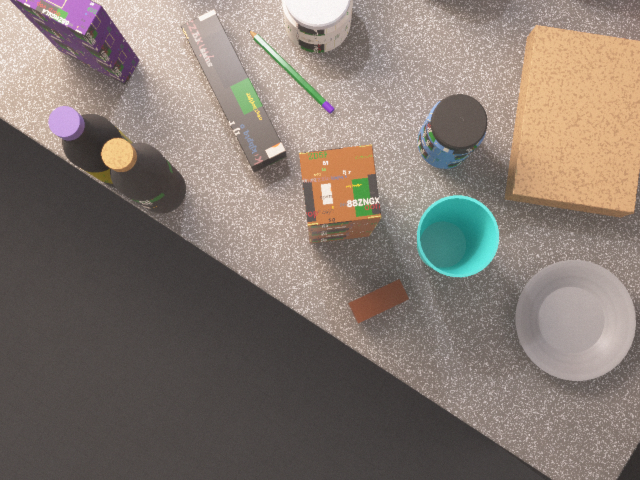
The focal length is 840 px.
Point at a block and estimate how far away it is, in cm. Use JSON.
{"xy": [378, 301], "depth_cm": 99.6}
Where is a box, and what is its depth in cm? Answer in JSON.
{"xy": [577, 123], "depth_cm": 99.6}
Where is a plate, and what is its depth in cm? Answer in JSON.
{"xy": [575, 320], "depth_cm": 101.8}
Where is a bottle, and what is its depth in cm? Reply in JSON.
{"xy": [144, 175], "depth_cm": 86.2}
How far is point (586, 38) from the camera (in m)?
1.005
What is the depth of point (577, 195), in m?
0.988
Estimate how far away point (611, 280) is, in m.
1.007
